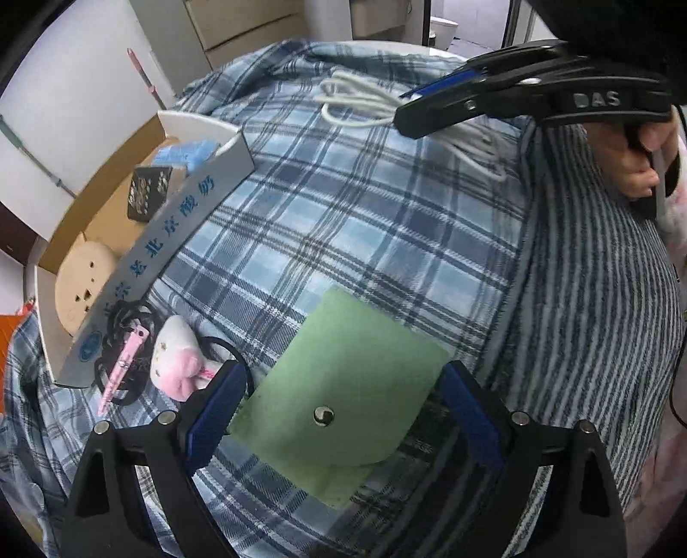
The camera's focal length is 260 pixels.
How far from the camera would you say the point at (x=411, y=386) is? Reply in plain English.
Looking through the camera, the point at (x=411, y=386) is about 11.4 cm away.
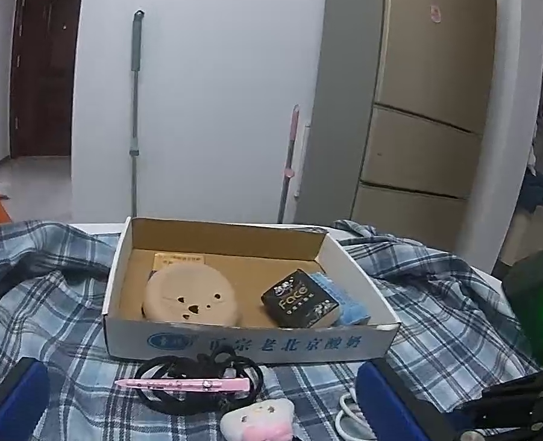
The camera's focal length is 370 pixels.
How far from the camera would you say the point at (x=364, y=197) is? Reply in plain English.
Looking through the camera, the point at (x=364, y=197) is about 116.9 cm away.
